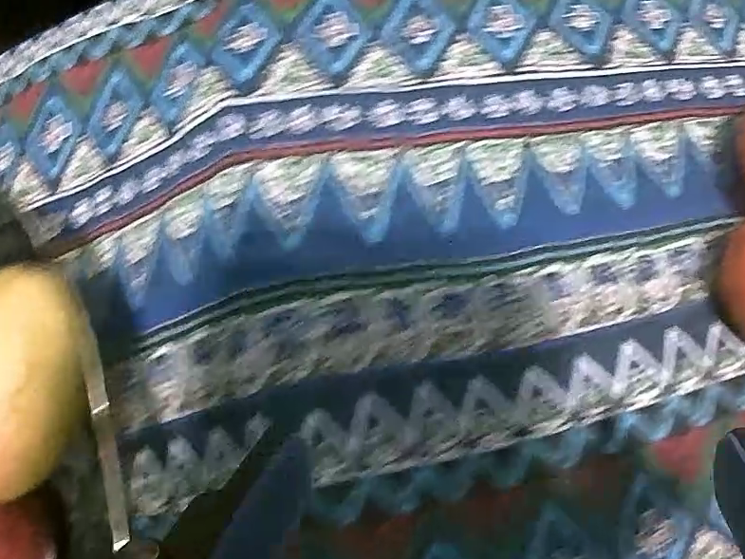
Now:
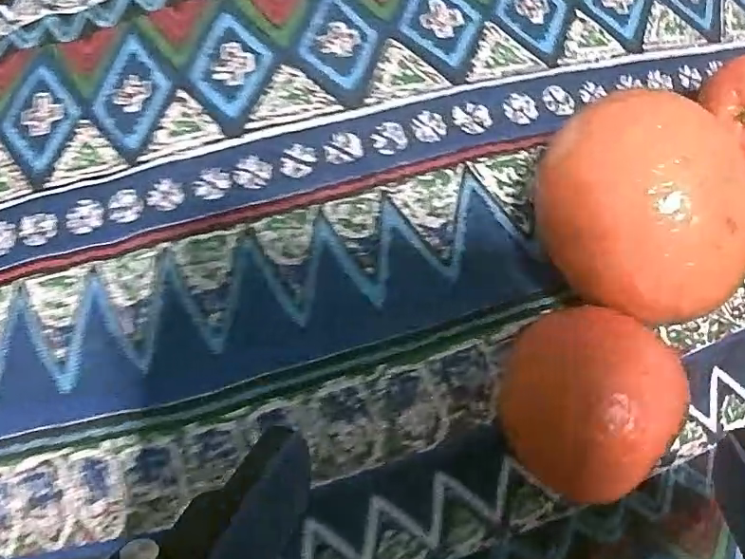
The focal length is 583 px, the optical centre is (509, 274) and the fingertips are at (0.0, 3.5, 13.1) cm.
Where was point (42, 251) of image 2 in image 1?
[347, 133]
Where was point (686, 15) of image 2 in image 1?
out of view
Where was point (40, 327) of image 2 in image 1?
[346, 193]
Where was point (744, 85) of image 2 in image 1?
out of view
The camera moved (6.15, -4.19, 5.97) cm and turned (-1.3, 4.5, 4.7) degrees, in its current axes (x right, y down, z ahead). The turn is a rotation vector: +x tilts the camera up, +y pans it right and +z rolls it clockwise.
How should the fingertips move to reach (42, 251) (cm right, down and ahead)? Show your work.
Same point in image 1: (347, 133)
Lens distortion: too large to triangulate
Depth ≈ 13.2 cm
Right of the camera ≈ -13.9 cm
Down from the camera ≈ -0.7 cm
Offset = (right, down, depth) - fingertips = (-13.9, -0.7, 13.2) - (0.0, 3.5, 13.1) = (-13.9, -4.2, 0.1) cm
Between the fingers? no
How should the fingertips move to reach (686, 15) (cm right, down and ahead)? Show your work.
Same point in image 1: out of view, so can't triangulate
Depth ≈ 21.5 cm
Right of the camera ≈ 7.3 cm
Down from the camera ≈ -10.7 cm
Offset = (right, down, depth) - fingertips = (7.3, -10.7, 21.5) - (0.0, 3.5, 13.1) = (7.3, -14.2, 8.4) cm
Between the fingers? no
